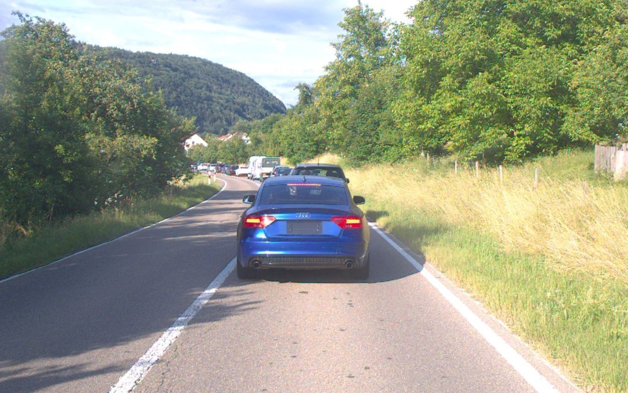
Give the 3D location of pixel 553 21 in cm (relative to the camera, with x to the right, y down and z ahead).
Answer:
(1090, -757, 3332)

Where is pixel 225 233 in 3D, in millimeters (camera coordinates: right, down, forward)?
(-2056, 824, 17676)

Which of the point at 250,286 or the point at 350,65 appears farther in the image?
the point at 350,65

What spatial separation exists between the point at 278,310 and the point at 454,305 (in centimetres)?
200

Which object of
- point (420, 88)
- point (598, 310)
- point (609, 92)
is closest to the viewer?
point (598, 310)

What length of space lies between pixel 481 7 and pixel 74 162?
20.2 m

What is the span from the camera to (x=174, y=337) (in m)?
6.92

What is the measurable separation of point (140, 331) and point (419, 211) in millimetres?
15601

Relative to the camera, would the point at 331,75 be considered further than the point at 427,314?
Yes

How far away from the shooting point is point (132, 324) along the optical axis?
24.4 feet

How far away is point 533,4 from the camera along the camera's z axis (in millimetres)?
29487

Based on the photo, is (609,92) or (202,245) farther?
(609,92)

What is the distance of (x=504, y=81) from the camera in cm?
2954

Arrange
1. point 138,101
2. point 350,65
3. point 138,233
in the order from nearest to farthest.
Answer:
point 138,233 < point 138,101 < point 350,65

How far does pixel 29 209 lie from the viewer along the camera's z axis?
19.5 metres

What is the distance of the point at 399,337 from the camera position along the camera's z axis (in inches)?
268

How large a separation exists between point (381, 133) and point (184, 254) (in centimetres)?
3476

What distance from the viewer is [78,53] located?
108 ft

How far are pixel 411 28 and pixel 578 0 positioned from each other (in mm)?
6874

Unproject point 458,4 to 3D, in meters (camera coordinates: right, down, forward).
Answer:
(5.96, -7.50, 30.36)

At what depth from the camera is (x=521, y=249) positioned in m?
12.1

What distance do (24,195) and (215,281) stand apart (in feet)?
37.0

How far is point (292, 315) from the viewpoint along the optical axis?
7885 mm
